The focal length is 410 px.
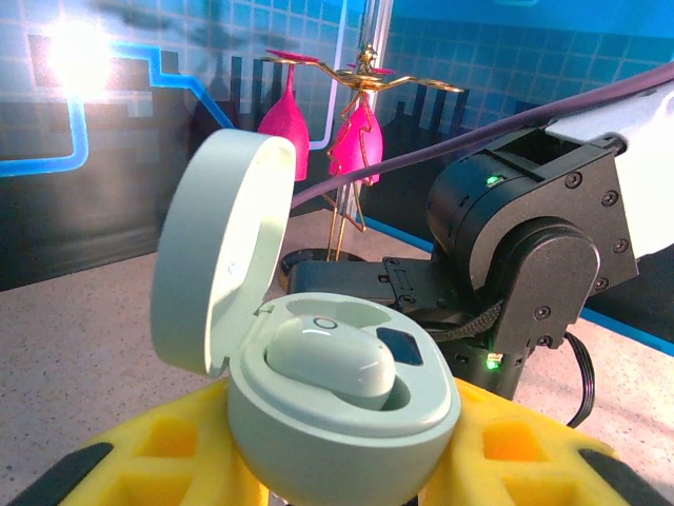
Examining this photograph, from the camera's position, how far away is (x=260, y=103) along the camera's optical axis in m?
0.70

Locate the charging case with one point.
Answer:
[348,423]

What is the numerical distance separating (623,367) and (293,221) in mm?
597

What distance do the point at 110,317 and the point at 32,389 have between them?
11.8 cm

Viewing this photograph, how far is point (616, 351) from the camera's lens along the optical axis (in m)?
0.57

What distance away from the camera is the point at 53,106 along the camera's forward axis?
47.4 centimetres

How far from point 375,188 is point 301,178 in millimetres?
348

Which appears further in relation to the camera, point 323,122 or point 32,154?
point 323,122

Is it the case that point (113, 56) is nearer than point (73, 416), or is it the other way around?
point (73, 416)

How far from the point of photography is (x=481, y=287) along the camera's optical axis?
0.546 ft

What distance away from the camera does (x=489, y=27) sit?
693 millimetres

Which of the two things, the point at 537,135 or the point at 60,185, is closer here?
the point at 537,135

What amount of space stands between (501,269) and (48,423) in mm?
388

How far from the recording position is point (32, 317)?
0.46m

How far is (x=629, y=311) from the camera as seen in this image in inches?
25.87

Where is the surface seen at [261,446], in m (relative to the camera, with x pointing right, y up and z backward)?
(-0.011, -0.027, -0.057)

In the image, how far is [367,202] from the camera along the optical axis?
950mm

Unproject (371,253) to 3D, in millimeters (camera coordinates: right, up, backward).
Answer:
(63, -2, -757)
